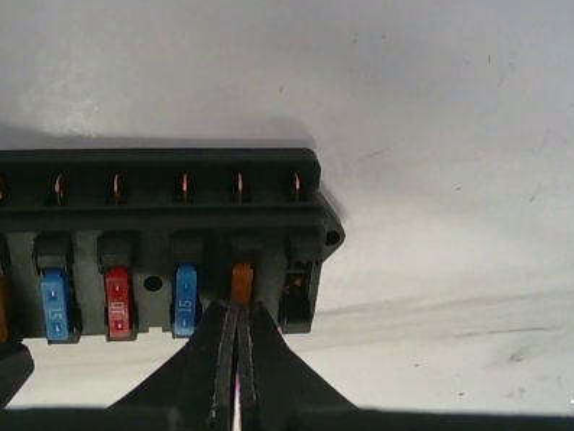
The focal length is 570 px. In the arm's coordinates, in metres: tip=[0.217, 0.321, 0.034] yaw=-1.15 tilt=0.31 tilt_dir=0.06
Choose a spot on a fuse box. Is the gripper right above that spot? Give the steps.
Fuse box: at (116, 243)
Going straight down, the gripper lands at: (217, 245)
Offset right in the image: about -0.026 m
Offset up in the image: about 0.019 m
Image right, in the arm's axes = (cos(yaw), sin(yaw)) = (cos(-1.15), sin(-1.15)) = (0.408, -0.913)
Image up, in the arm's axes = (-sin(yaw), cos(yaw)) = (0.913, 0.408)
Move = offset right * image right + offset up * image up = -0.026 * (0.408, -0.913) + 0.019 * (0.913, 0.408) = (0.007, 0.031) m
New position = tip + move = (0.217, 0.321) + (0.007, 0.031) = (0.224, 0.352) m
Distance to move = sqrt(0.007^2 + 0.031^2) = 0.032 m
Lined up (within 0.02 m)? 0.032 >= 0.02, so no
